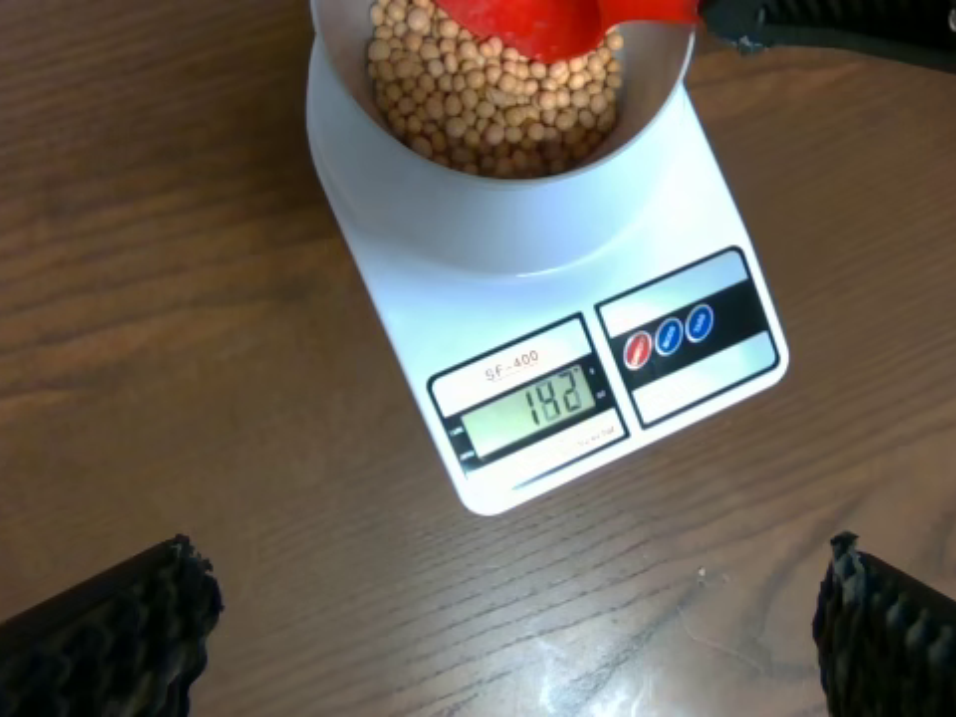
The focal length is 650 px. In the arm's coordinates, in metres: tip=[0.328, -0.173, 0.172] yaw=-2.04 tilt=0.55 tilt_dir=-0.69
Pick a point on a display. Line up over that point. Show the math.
Display: at (520, 405)
Going straight down, the gripper lands at: (462, 479)
Offset right in the picture ≈ 0.022 m
Offset up in the picture ≈ 0.029 m
Picture right, in the arm's axes = (cos(yaw), sin(yaw)) = (cos(-2.04), sin(-2.04)) = (-0.452, -0.892)
Picture up, in the arm's axes = (-sin(yaw), cos(yaw)) = (0.892, -0.452)
Move = offset right · picture right + offset up · picture up = 0.022 · (-0.452, -0.892) + 0.029 · (0.892, -0.452) = (0.016, -0.033) m
New position = tip + move = (0.328, -0.173) + (0.016, -0.033) = (0.344, -0.206) m
Length of the move = √(0.016² + (-0.033)²) = 0.037 m
Lined up to begin with (within 0.02 m)? 0.037 ≥ 0.02, so no
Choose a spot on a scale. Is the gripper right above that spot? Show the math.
Scale: at (546, 301)
Going straight down, the gripper lands at: (462, 479)
Offset right in the picture ≈ 0.032 m
Offset up in the picture ≈ 0.070 m
Picture right, in the arm's axes = (cos(yaw), sin(yaw)) = (cos(-2.04), sin(-2.04)) = (-0.452, -0.892)
Picture up, in the arm's axes = (-sin(yaw), cos(yaw)) = (0.892, -0.452)
Move = offset right · picture right + offset up · picture up = 0.032 · (-0.452, -0.892) + 0.070 · (0.892, -0.452) = (0.048, -0.060) m
New position = tip + move = (0.328, -0.173) + (0.048, -0.060) = (0.376, -0.233) m
Length of the move = √(0.048² + (-0.060)²) = 0.077 m
Lined up (within 0.02 m)? 0.077 ≥ 0.02, so no
